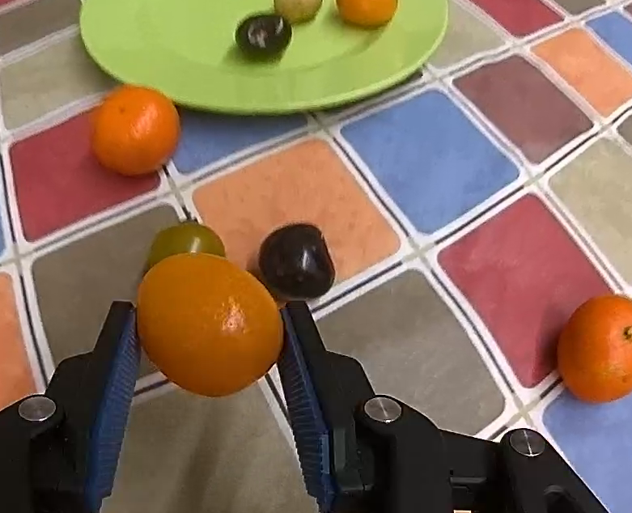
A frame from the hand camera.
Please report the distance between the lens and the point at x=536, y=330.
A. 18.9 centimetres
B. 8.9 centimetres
A. 18.9 centimetres
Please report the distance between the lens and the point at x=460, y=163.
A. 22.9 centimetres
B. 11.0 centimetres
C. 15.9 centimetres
A. 22.9 centimetres
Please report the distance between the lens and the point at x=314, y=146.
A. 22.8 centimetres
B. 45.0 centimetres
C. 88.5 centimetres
A. 22.8 centimetres
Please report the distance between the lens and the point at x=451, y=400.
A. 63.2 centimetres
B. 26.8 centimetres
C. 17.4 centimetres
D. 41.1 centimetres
C. 17.4 centimetres
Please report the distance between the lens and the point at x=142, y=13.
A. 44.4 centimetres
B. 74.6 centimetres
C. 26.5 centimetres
C. 26.5 centimetres
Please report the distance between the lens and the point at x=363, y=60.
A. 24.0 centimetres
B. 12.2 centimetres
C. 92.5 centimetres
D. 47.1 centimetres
A. 24.0 centimetres
